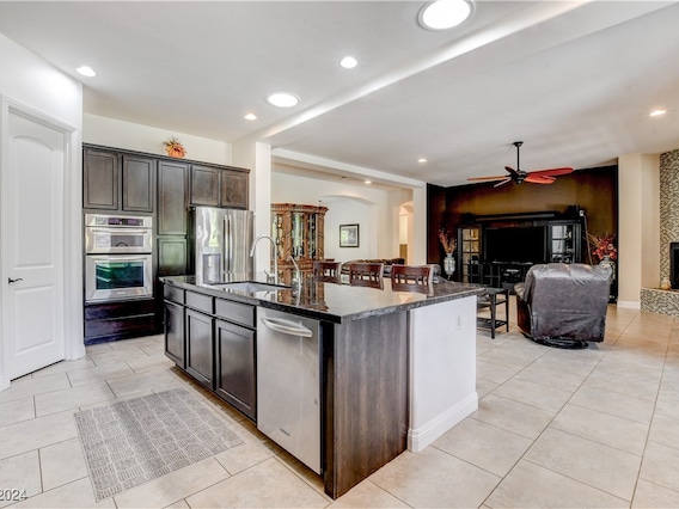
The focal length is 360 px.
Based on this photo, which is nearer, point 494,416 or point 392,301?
point 392,301

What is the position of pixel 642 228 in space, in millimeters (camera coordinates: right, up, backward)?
(5435, 461, -6343)

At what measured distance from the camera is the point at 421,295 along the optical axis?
213cm

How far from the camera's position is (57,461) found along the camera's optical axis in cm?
195

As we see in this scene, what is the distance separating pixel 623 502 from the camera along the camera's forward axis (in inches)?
64.0

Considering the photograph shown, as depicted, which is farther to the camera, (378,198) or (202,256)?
(378,198)

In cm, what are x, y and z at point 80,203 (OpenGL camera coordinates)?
(-266, 52, -368)

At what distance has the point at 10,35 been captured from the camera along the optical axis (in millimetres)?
2865

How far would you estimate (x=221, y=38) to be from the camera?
2.82 m

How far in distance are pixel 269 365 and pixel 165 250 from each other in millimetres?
3366

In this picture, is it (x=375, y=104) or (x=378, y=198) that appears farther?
(x=378, y=198)

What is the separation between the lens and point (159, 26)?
268 centimetres

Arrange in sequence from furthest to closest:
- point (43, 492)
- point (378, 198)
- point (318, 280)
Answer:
point (378, 198) > point (318, 280) > point (43, 492)

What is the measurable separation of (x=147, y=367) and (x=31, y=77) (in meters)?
2.80

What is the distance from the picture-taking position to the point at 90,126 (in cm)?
460

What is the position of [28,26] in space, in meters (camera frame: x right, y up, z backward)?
(-2.38, 1.74, -2.74)

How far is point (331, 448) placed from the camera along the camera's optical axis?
1.66 m

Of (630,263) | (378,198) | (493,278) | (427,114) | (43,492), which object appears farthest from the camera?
(378,198)

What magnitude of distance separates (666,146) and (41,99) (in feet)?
27.9

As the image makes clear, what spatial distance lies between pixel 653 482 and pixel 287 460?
186 cm

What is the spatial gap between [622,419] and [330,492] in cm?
209

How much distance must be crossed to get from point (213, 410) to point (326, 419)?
1271 millimetres

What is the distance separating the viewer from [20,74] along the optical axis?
10.0 feet
